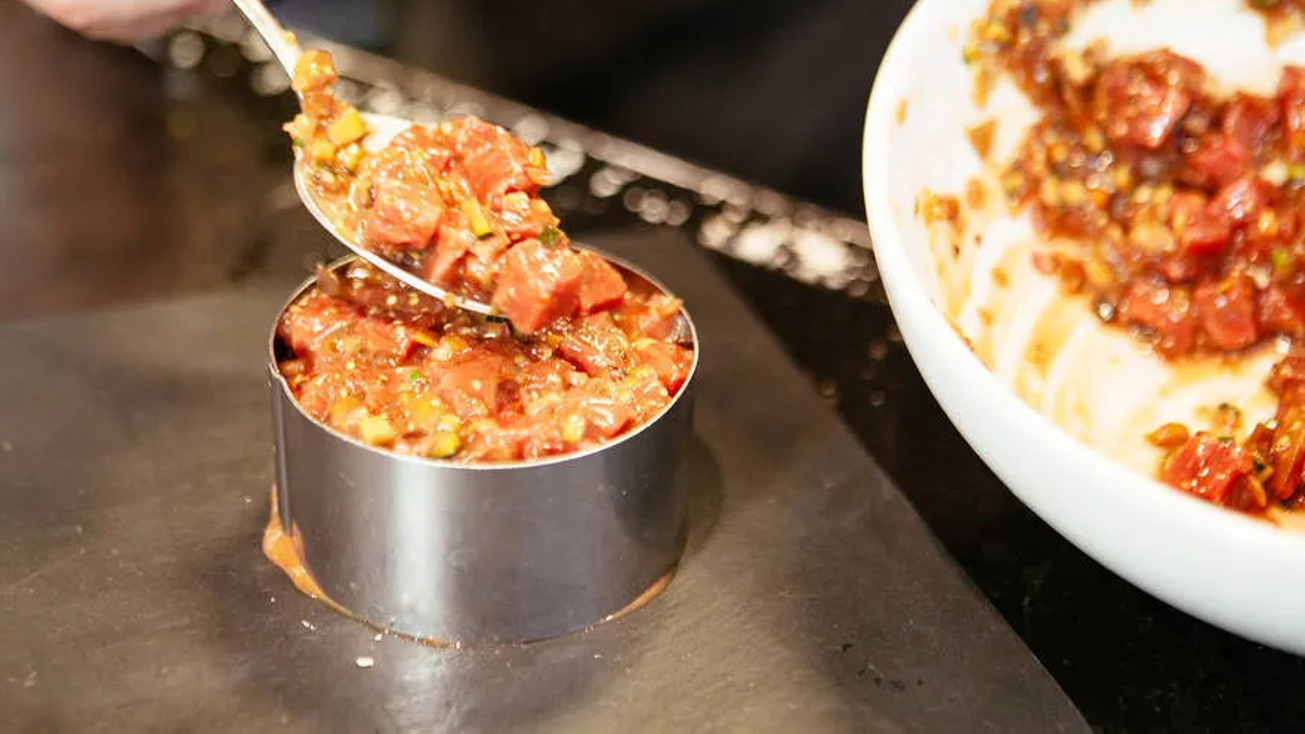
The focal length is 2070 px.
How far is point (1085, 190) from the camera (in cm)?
45.5
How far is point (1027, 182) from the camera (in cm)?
45.5
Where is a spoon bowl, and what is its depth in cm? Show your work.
Pixel: (338, 230)
Edge pixels: (299, 157), (486, 314)
Apparent size = √((486 - 299)² + (314 - 157)²) = 244 px
Actual size ≈ 5.0 cm
Distance = focal length × actual size / apparent size = 2070 × 5.0 / 244 = 42.4 cm
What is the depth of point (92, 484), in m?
0.421
